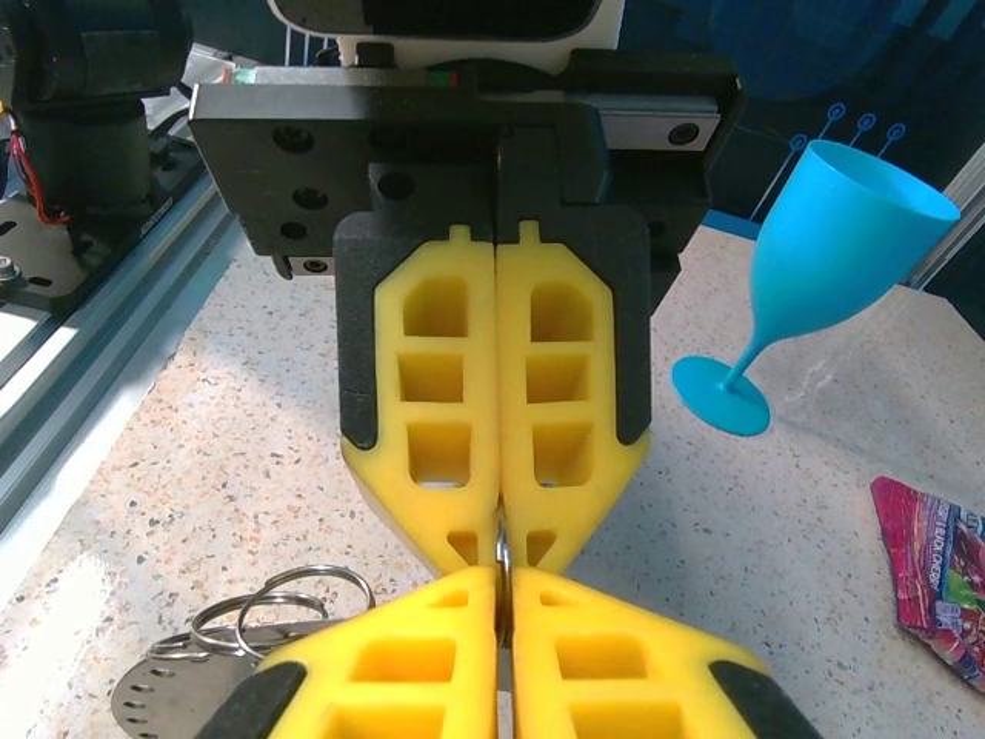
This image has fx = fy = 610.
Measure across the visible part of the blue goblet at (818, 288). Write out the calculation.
True size ≈ 18.4 cm
Edge pixels: (731, 433), (893, 165)
Size in the image = √((893 - 731)² + (433 - 165)²) = 313 px
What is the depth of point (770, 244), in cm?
33.7
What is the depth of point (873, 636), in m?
0.306
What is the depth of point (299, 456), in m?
0.285
